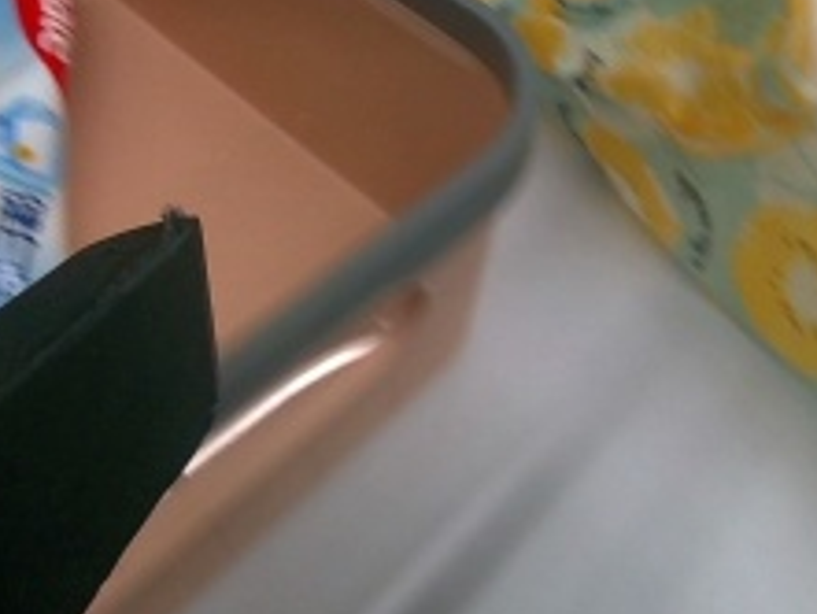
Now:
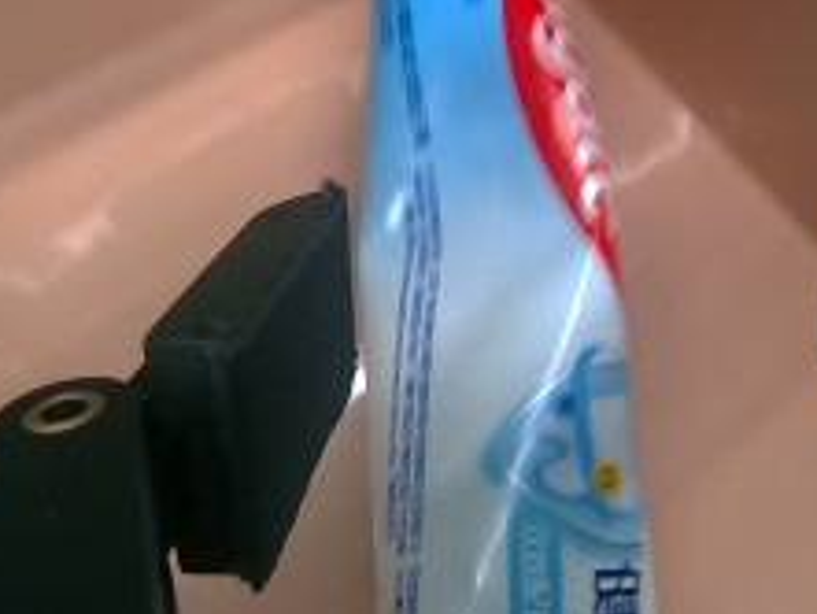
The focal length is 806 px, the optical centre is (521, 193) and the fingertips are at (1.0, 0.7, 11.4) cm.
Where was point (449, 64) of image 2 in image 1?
out of view
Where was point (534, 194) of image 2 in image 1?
[12, 39]
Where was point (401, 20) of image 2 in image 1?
out of view
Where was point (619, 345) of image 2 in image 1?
[52, 105]
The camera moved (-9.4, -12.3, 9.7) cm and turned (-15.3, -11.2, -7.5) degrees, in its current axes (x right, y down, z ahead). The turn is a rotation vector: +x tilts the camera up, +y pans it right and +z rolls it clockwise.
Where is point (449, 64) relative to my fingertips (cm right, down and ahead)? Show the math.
Same point in image 1: out of view, so can't triangulate
Depth by eye ≈ 15.2 cm
Right of the camera = (x - centre x) * depth / focal length = (449 - 521) * 15.2 / 806 = -1.4 cm
Down from the camera = (y - centre y) * depth / focal length = (64 - 193) * 15.2 / 806 = -2.4 cm
From the fingertips = (right, down, depth) - fingertips = (-1.4, -2.4, 15.2) - (1.0, 0.7, 11.4) = (-2.4, -3.1, 3.8) cm
Would closing now pinch that exact spot? no
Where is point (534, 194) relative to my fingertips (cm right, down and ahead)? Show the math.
Same point in image 1: (12, 39)
Lens distortion: small
Corrected for the turn = (12, 39) rotated by (15.3, 11.2, 7.5) degrees = (211, -232)
Disparity in y = -232 - 194 = -426 px
Pixels from centre = -232 - 193 = -425 px
Depth = (focal length * move down - pixels from centre * move ahead) / disparity = (806 * (-12.3) - (-425) * 9.7) / (-426) = (-9913.8 - (-4122.5)) / (-426) = -5791.3 / (-426) = 13.6 cm
Right of the camera = (x - centre x) * depth / focal length = (534 - 521) * 13.6 / 806 = 0.2 cm
Down from the camera = (y - centre y) * depth / focal length = (194 - 193) * 13.6 / 806 = 0.0 cm
From the fingertips = (right, down, depth) - fingertips = (0.2, 0.0, 13.6) - (1.0, 0.7, 11.4) = (-0.8, -0.7, 2.2) cm
Would closing now pinch that exact spot? no
